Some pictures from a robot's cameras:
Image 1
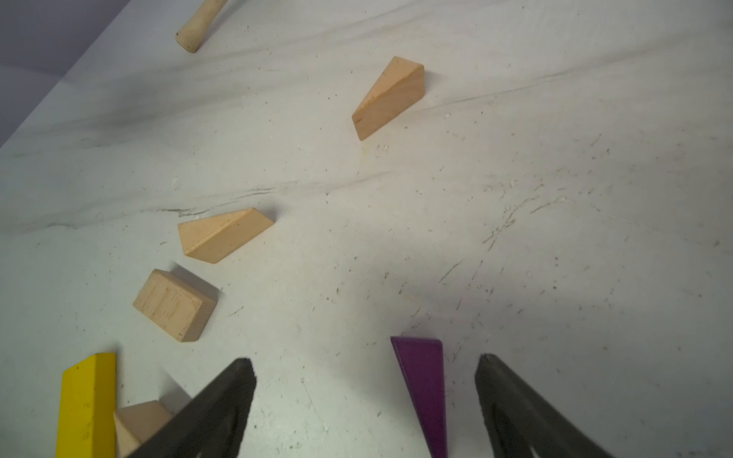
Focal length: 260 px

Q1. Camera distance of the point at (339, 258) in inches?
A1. Somewhere near 7.4 inches.

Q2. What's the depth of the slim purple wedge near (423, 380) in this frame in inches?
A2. 5.1 inches or so.

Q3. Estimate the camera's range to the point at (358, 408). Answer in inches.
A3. 6.1 inches or so.

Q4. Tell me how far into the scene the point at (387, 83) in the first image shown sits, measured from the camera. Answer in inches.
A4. The depth is 7.6 inches.

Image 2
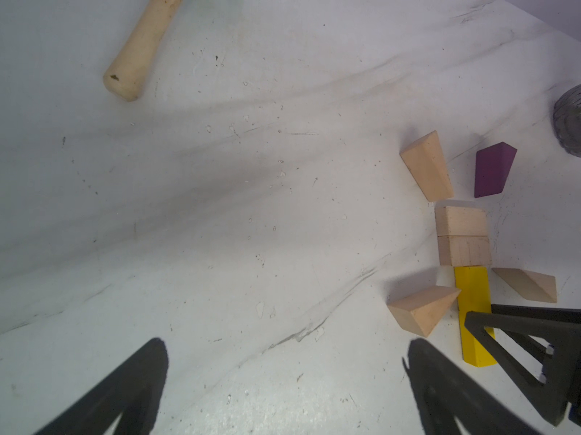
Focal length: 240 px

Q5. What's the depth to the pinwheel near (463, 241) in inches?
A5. Estimated at 10.1 inches.

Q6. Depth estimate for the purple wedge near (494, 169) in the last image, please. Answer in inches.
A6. Approximately 10.9 inches.

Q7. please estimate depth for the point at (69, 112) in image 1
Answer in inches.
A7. About 14.3 inches from the camera.

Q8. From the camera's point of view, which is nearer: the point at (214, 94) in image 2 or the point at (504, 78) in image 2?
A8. Pretty sure it's the point at (214, 94) in image 2.

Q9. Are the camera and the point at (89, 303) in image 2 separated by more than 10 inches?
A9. Nope

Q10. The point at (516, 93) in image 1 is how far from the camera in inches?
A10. The camera is 8.0 inches from the point at (516, 93) in image 1.

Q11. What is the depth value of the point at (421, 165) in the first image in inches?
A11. The camera is 7.8 inches from the point at (421, 165) in the first image.

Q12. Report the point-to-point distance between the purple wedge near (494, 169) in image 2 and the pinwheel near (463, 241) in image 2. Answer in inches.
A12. Looks like 3.6 inches.

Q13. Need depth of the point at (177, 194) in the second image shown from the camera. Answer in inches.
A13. I'd say 7.3 inches.

